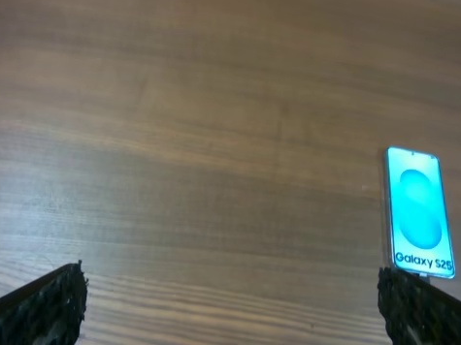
the phone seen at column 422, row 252 lateral offset from the jaws: Right 0.198m.
forward gap from fingertips along the gripper's axis to the phone: 0.193m.
